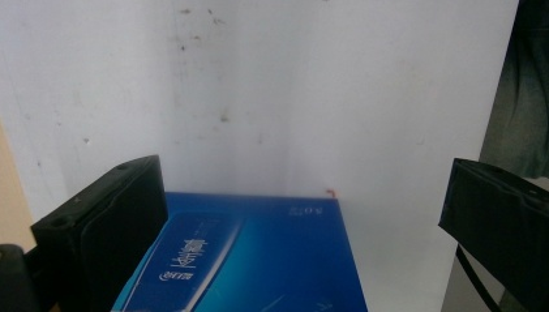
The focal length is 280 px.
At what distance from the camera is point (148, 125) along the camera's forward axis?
292mm

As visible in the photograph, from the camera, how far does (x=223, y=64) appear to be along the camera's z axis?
0.27 m

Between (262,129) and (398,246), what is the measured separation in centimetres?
20.2

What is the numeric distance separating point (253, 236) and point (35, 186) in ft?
0.90

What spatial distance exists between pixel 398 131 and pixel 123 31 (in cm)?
28.0

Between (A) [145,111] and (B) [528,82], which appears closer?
(A) [145,111]

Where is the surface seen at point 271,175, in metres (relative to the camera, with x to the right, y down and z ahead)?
(-0.003, 0.021, 0.301)

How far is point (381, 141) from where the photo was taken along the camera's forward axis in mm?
282

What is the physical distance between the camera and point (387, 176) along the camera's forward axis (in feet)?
0.96

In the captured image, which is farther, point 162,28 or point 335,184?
point 335,184

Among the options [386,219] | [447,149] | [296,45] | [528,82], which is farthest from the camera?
[528,82]

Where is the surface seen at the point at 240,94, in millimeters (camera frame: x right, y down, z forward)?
(-33, -60, 276)

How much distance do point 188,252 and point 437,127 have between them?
0.831 feet

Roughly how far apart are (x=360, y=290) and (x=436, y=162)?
16.9 centimetres

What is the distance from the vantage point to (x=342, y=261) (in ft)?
0.69

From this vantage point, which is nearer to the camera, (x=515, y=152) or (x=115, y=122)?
(x=115, y=122)

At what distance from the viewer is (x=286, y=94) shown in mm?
273

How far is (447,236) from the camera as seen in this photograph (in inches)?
12.28

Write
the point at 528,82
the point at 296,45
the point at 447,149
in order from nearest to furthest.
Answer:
the point at 296,45 → the point at 447,149 → the point at 528,82

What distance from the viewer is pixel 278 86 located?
0.27 meters

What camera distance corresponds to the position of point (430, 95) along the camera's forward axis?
0.869 ft

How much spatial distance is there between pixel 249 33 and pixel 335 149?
0.14 metres

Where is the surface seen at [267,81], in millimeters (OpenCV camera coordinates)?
(-6, -71, 271)
